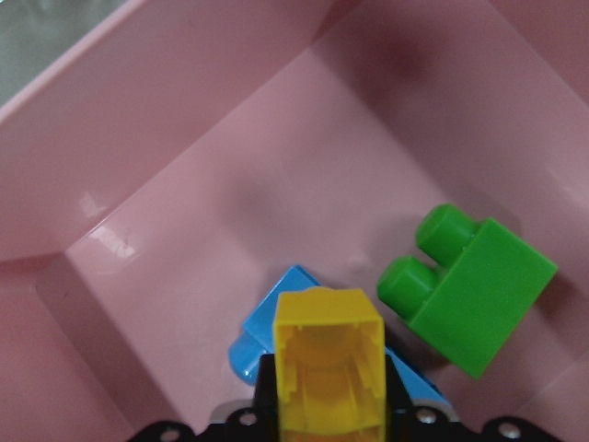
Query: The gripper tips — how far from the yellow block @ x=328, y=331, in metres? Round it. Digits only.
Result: 0.03
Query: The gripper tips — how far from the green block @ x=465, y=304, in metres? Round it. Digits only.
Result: 0.08
